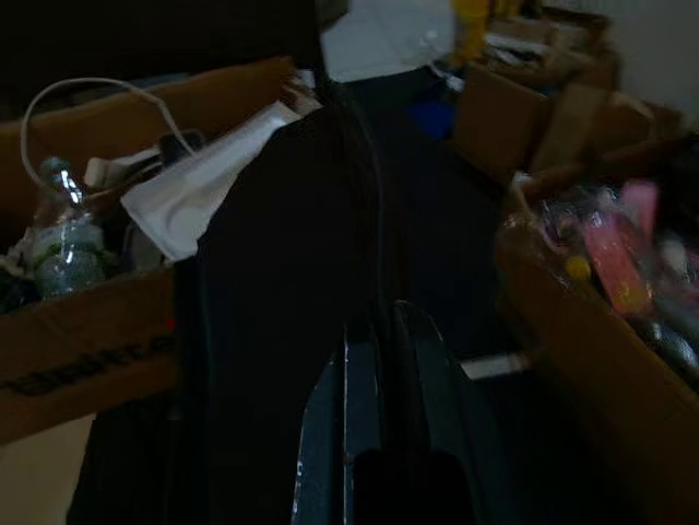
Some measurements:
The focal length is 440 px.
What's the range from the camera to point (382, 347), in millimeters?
85 mm
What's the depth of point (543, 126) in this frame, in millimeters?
986 mm
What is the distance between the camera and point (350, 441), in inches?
2.7 in
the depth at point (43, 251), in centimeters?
40.3 cm
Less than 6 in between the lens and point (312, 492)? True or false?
True
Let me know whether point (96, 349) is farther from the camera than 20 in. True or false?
False
